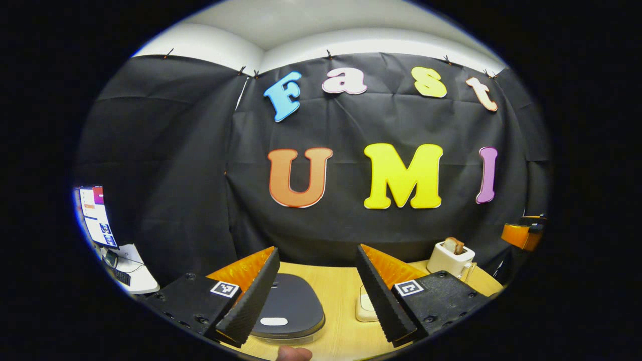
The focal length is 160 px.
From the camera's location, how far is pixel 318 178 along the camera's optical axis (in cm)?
65.5

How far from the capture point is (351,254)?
1.993 feet

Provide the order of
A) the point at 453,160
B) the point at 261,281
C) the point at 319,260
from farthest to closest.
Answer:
the point at 319,260 > the point at 453,160 > the point at 261,281

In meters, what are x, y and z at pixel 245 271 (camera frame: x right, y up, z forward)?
(-0.054, -0.075, 0.090)

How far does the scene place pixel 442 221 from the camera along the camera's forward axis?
19.34 inches

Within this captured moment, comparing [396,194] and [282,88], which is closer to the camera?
[396,194]

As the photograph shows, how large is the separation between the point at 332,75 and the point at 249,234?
1.069 metres

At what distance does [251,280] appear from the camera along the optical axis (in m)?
0.080

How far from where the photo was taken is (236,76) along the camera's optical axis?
781mm

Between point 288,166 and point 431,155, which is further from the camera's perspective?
point 288,166

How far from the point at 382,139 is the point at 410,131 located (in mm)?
132

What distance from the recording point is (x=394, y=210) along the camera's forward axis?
21.88 inches

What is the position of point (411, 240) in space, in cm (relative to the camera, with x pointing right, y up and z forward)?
(38.4, -27.6, 54.0)

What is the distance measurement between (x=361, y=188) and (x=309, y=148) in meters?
0.299

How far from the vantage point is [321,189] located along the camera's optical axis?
64.6 centimetres

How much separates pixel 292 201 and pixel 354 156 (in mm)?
340

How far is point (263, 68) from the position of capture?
86.6cm

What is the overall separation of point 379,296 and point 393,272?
2.4cm

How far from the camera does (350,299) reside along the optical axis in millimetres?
396

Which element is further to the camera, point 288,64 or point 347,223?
point 288,64

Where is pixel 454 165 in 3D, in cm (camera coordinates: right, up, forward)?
(56.6, 7.7, 48.2)

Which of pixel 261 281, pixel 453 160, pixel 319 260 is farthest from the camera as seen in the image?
pixel 319 260

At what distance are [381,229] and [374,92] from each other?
2.216 feet
